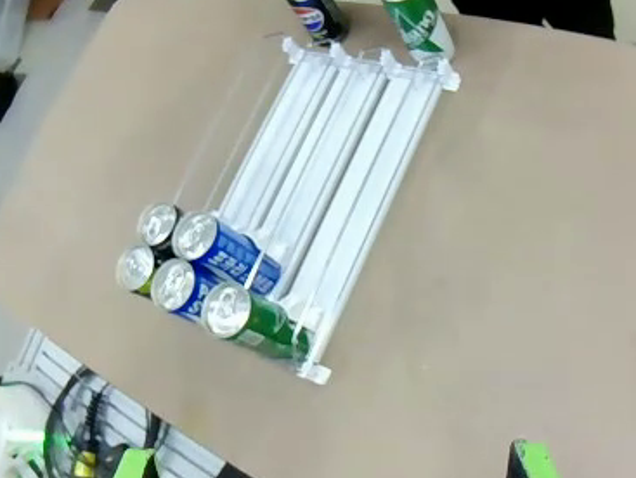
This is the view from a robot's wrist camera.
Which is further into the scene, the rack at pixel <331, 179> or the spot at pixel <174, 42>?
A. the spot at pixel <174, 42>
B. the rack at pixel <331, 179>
A. the spot at pixel <174, 42>
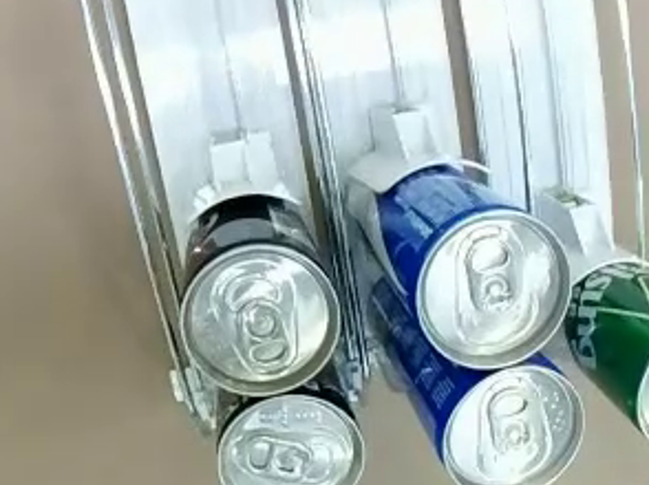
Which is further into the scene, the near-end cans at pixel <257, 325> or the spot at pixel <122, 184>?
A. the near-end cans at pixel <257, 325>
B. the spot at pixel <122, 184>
B. the spot at pixel <122, 184>
